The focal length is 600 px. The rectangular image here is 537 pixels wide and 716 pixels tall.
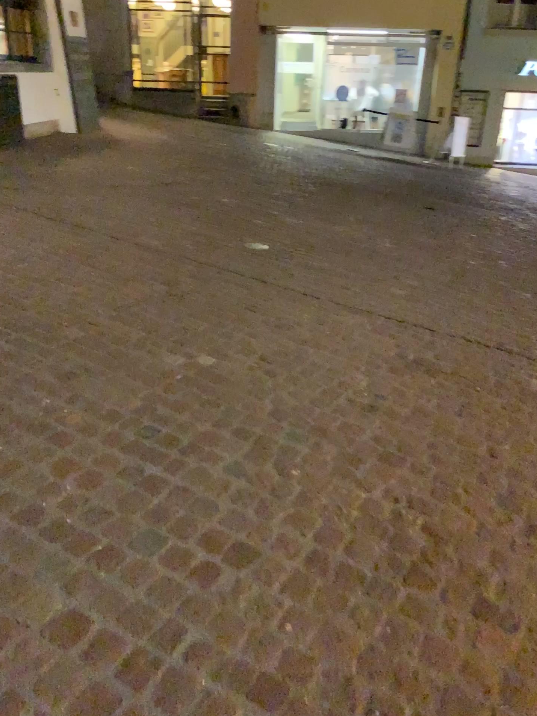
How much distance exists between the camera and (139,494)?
1.90 meters

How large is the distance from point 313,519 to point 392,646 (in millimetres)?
470

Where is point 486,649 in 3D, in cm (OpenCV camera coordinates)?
(54, 73, 149)

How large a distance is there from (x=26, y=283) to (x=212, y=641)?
2.64 m

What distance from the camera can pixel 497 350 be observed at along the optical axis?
133 inches

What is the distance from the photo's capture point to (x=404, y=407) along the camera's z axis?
2.61m

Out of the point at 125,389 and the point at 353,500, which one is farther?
the point at 125,389

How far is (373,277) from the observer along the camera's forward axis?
437 centimetres

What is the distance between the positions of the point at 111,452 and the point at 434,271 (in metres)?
3.41

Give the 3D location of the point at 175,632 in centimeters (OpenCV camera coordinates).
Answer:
(-22, 66, 144)

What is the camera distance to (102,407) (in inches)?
92.0

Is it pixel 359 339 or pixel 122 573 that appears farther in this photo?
pixel 359 339

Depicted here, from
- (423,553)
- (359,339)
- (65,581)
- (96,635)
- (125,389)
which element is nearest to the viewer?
(96,635)

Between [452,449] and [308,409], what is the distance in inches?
23.3

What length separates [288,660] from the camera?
4.63 ft

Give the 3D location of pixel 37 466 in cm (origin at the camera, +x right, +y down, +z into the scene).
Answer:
(-76, 36, 197)

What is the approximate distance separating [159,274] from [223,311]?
694mm

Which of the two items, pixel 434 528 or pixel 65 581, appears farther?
pixel 434 528

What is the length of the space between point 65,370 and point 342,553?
146cm

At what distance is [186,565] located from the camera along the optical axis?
5.42 ft

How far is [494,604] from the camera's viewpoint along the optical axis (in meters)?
1.63

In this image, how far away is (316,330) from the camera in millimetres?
3304

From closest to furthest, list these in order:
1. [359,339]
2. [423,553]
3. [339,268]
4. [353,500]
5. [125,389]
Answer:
[423,553], [353,500], [125,389], [359,339], [339,268]
